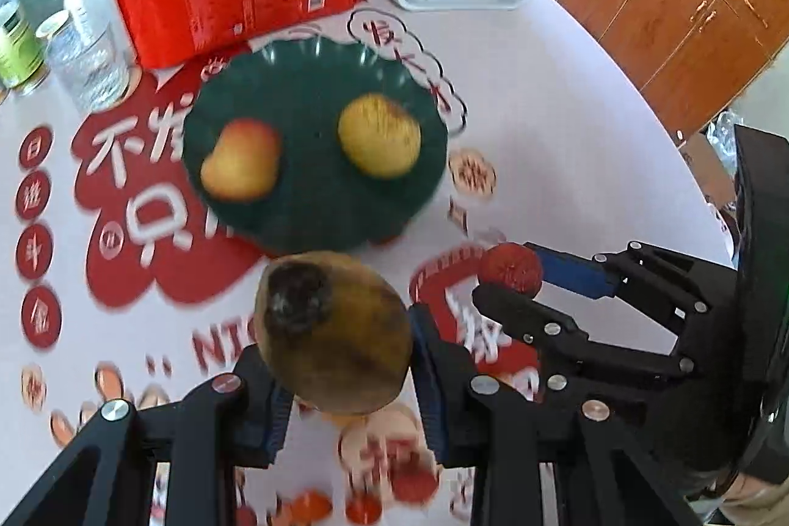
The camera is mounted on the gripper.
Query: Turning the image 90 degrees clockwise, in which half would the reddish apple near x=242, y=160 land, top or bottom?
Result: top
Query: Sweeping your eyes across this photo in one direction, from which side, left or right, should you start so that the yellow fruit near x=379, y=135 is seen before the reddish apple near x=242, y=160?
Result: right
